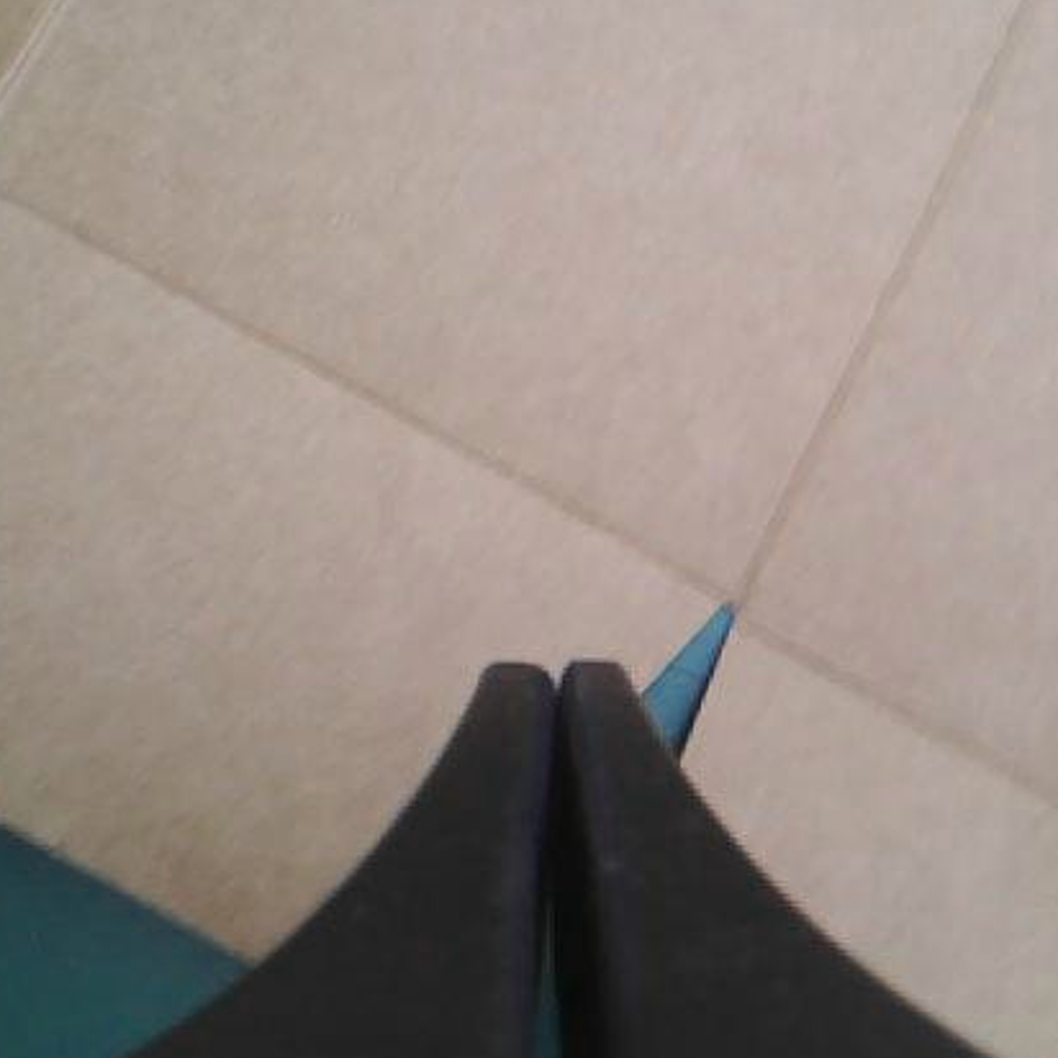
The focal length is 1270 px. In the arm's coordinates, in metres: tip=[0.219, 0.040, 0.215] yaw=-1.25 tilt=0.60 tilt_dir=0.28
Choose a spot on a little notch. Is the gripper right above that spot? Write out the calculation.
Little notch: pixel (692, 658)
Where the gripper would land: (522, 739)
Gap right in the picture: about 0.034 m
Gap up in the picture: about 0.016 m
Picture right, in the arm's axes = (cos(yaw), sin(yaw)) = (cos(-1.25), sin(-1.25)) = (0.315, -0.949)
Picture up, in the arm's axes = (-sin(yaw), cos(yaw)) = (0.949, 0.315)
Move = gap right * picture right + gap up * picture up = 0.034 * (0.315, -0.949) + 0.016 * (0.949, 0.315) = (0.026, -0.027) m
Target = tip + move = (0.219, 0.040) + (0.026, -0.027) = (0.245, 0.013) m
Length of the move = sqrt(0.026^2 + (-0.027)^2) = 0.037 m
Lined up (within 0.02 m)? 0.037 >= 0.02, so no
